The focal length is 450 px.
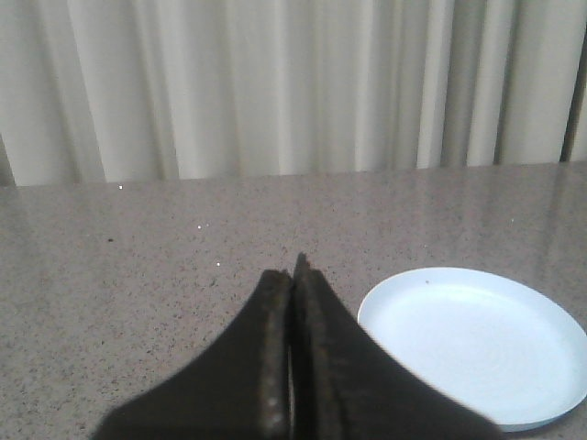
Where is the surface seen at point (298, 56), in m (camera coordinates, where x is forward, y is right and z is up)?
(0.702, 0.007, 0.223)

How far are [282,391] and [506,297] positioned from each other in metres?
0.43

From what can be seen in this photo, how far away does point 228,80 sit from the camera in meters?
0.73

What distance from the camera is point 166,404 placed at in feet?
0.20

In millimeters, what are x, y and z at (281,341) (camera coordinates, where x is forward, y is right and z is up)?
(83, -2, -26)

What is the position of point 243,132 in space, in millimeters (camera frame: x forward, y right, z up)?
(762, -86, 114)

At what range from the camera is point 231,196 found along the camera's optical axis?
0.70m

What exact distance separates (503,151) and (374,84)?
10.72 inches

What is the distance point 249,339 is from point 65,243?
1.932 feet

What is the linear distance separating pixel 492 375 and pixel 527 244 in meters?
0.23

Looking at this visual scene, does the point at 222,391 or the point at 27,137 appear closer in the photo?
the point at 222,391

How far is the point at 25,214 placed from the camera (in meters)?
0.68

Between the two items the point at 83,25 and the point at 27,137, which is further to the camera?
the point at 27,137

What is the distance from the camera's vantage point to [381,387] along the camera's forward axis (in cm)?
6.8

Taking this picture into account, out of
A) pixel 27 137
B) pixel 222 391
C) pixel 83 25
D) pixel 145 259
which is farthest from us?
pixel 27 137

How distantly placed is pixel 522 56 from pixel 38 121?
31.19 inches

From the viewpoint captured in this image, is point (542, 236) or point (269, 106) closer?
point (542, 236)

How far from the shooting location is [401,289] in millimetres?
458

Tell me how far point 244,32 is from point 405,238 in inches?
15.65

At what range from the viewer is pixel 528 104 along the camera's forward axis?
2.457 ft

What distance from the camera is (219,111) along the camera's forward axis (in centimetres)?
74.3

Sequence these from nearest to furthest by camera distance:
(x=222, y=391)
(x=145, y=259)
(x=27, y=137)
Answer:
(x=222, y=391) → (x=145, y=259) → (x=27, y=137)

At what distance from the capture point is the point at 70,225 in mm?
636
